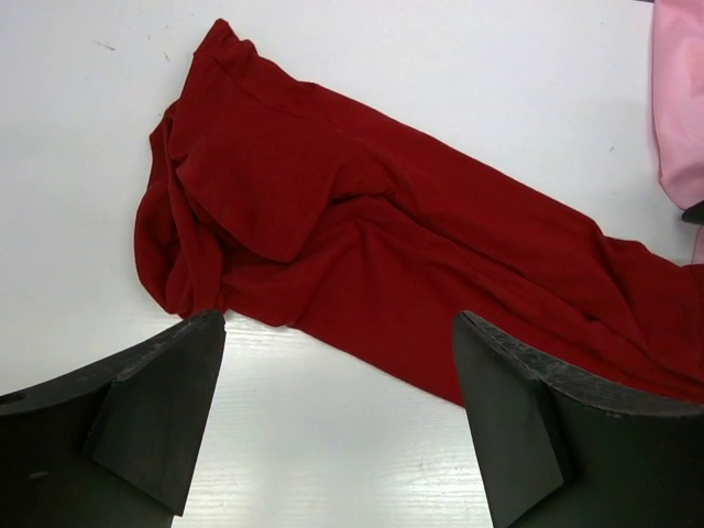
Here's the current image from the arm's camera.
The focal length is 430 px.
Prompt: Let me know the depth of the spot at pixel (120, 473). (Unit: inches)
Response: Relative to the camera, the spot at pixel (120, 473) sits at a depth of 3.3in.

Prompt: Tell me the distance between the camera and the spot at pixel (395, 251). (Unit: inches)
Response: In camera coordinates, the spot at pixel (395, 251) has a depth of 15.5in.

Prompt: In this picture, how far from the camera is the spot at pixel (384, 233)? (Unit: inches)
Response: The depth of the spot at pixel (384, 233) is 15.5in.

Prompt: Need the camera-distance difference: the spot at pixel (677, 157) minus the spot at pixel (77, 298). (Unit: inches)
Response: From the camera, the spot at pixel (677, 157) is more distant than the spot at pixel (77, 298) by 4.0in.

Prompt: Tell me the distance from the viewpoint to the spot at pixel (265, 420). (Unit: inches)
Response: The distance from the camera to the spot at pixel (265, 420) is 14.1in.

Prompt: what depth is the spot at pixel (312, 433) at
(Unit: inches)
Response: The spot at pixel (312, 433) lies at roughly 14.3in from the camera.

